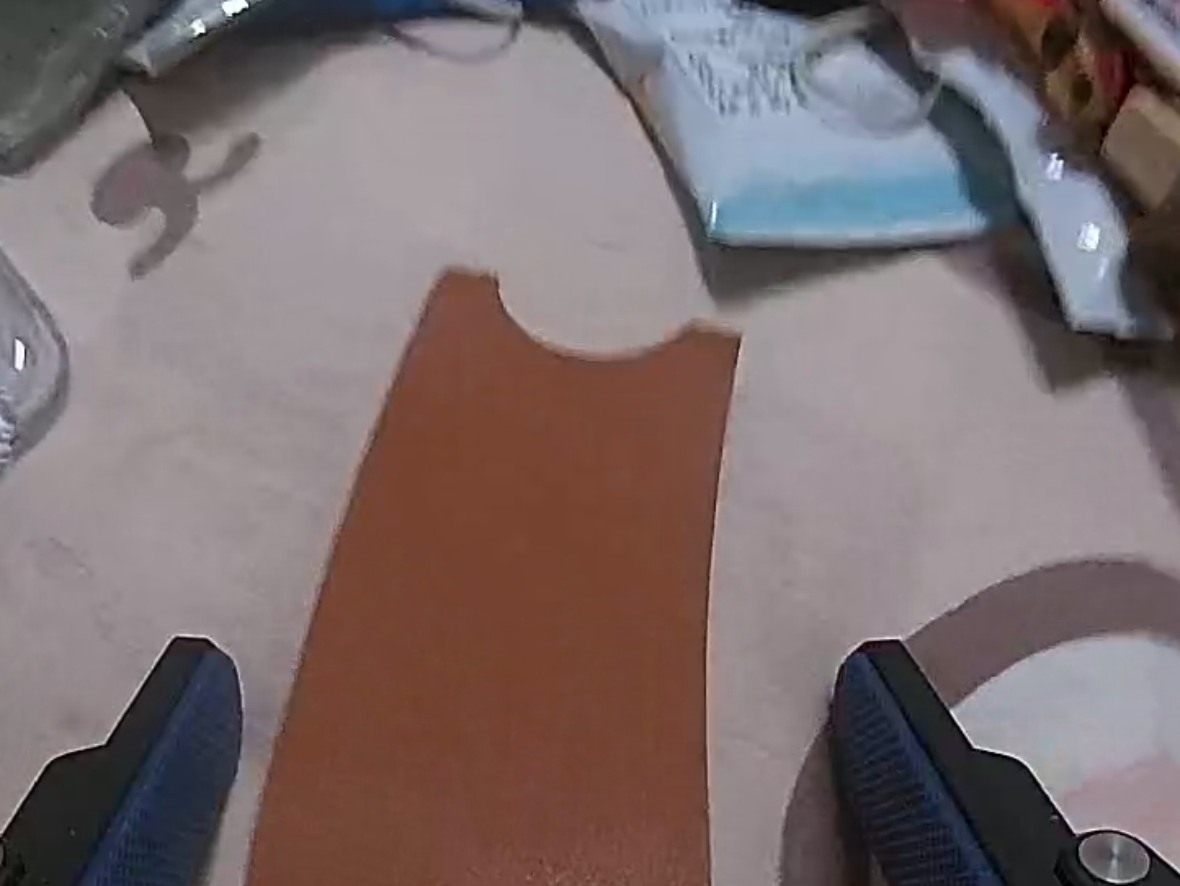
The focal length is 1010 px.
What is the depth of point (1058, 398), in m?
0.142
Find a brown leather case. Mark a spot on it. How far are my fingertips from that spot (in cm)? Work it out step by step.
Where the fingertips would meet: at (550, 672), depth: about 12.9 cm
Brown leather case: at (482, 881), depth: about 8.9 cm
Forward = object depth - fingertip depth = 8.9 - 12.9 = -4.0 cm
Right of the fingertips: about -0.7 cm
Down from the fingertips: about 1.0 cm
Total distance = sqrt(forward^2 + right^2 + down^2) = sqrt((-4.0)^2 + (-0.7)^2 + 1.0^2) = 4.2 cm
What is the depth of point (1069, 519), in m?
0.129
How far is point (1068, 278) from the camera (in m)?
0.139
